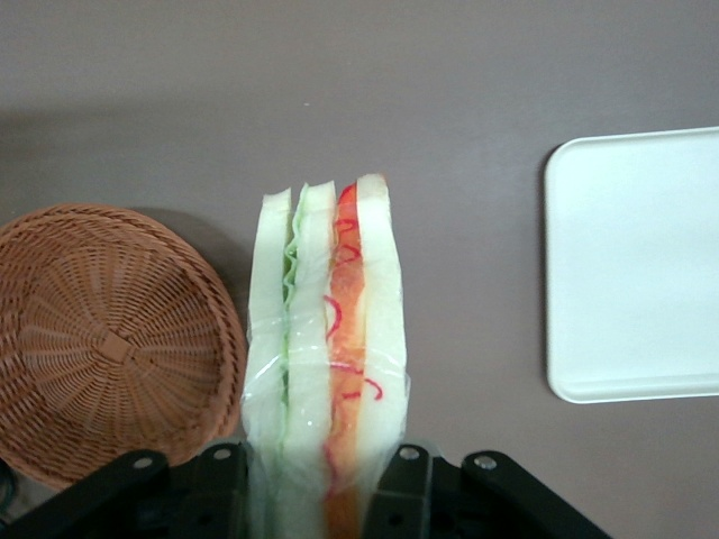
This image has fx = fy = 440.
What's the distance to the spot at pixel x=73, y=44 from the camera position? roughly 16.6in
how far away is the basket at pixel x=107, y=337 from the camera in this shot roughly 17.5in
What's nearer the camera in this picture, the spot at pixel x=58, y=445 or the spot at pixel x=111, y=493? the spot at pixel x=111, y=493
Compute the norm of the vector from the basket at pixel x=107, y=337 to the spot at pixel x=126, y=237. roughly 4.3in
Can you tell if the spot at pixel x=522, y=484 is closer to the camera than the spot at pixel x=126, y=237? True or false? true
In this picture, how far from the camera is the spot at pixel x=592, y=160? roughly 16.5in
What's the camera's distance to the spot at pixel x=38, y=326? roughly 17.7in
